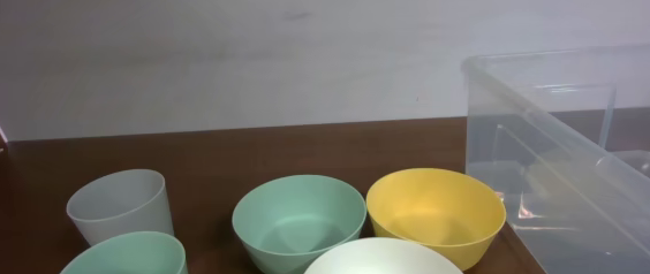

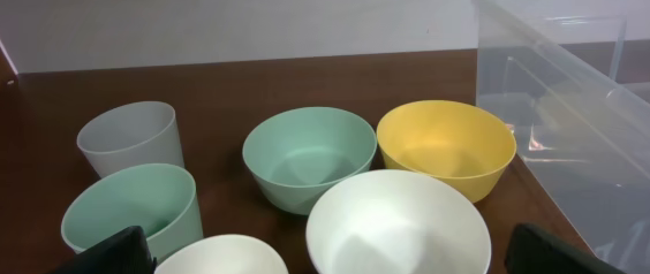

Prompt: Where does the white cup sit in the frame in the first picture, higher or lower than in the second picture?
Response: Lower.

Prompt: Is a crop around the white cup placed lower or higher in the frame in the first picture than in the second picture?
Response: Lower.

